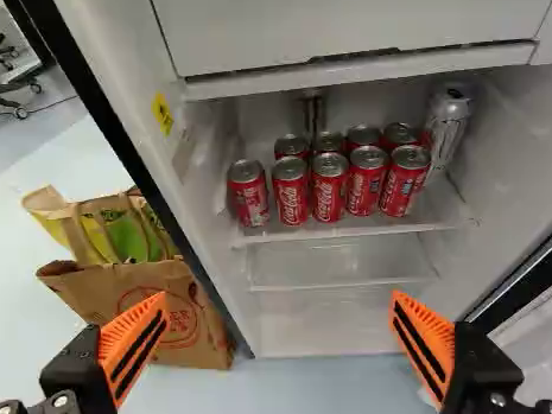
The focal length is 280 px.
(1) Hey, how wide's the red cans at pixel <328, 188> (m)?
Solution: In reality, the red cans at pixel <328, 188> is 0.046 meters wide.
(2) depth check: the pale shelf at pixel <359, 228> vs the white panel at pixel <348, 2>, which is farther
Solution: Between the pale shelf at pixel <359, 228> and the white panel at pixel <348, 2>, the more distant from the lens is the pale shelf.
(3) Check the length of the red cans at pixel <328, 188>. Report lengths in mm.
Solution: Along its longest axis, the red cans at pixel <328, 188> measures 110 millimeters.
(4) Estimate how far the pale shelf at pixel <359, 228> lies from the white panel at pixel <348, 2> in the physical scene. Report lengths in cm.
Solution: The 3D distance between the white panel at pixel <348, 2> and the pale shelf at pixel <359, 228> comes to 29.8 centimeters.
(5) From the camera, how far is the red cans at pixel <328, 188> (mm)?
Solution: In this image, the depth of the red cans at pixel <328, 188> is roughly 411 millimeters.
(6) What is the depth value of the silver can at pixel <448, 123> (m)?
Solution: The silver can at pixel <448, 123> appears at a camera distance of 0.409 meters.
